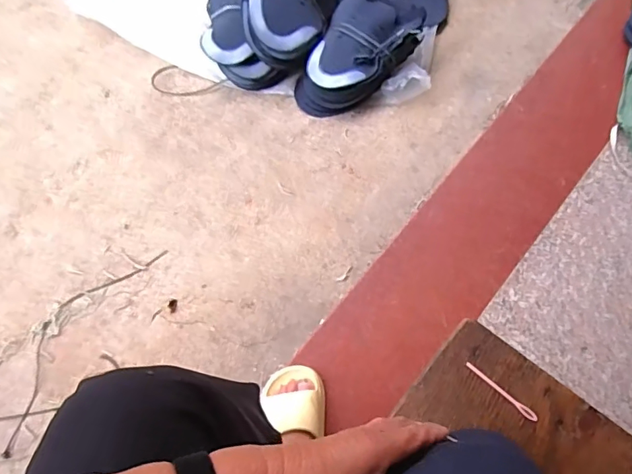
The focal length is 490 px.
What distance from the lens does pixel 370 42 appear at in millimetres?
1055

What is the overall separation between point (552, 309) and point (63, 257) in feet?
3.105

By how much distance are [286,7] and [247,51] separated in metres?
0.116

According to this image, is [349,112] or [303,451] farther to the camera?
[349,112]

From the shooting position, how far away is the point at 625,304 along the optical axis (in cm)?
83.0

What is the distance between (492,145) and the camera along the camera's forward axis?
0.971 m

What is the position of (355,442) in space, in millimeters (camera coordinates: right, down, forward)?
(28, 140, 315)

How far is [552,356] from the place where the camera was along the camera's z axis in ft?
2.634

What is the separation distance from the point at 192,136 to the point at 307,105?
0.256 metres

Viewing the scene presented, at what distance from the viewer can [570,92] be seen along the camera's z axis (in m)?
1.020

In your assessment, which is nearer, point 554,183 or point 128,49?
point 554,183

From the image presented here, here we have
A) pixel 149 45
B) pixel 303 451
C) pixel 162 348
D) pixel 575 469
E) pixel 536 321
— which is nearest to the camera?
pixel 303 451

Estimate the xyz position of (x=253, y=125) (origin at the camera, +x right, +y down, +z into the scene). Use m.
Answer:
(-0.121, -0.230, 1.140)

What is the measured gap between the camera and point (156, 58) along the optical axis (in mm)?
1261

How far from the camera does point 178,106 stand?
1.194 metres

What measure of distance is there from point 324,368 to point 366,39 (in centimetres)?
66.8

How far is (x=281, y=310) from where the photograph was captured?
913mm

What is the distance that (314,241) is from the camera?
3.190 feet

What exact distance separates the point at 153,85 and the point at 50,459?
0.962 metres

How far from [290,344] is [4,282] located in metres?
0.577

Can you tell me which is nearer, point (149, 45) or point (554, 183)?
point (554, 183)

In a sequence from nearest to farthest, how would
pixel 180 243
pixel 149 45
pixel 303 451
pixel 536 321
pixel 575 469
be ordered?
pixel 303 451 < pixel 575 469 < pixel 536 321 < pixel 180 243 < pixel 149 45

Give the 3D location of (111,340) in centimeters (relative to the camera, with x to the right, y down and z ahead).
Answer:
(-36.3, 19.9, 95.1)
